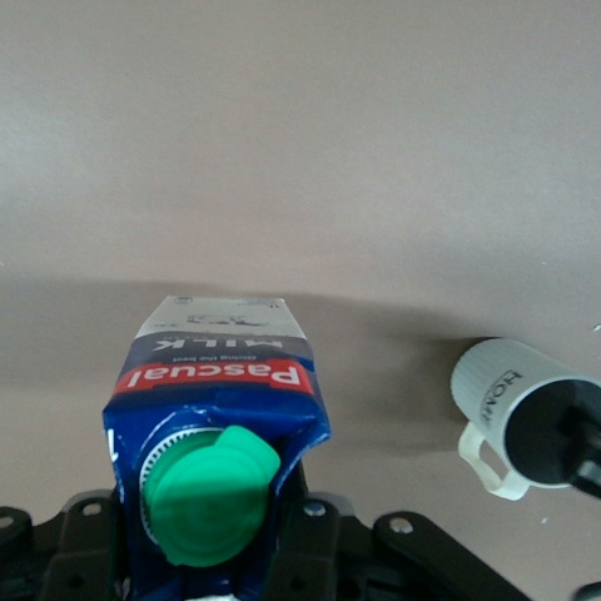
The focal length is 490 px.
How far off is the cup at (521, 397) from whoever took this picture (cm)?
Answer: 32.6 cm.
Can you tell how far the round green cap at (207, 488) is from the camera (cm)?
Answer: 11.7 cm.
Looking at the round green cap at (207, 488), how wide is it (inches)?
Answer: 1.2 in.
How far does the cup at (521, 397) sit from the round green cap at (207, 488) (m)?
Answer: 0.286 m.
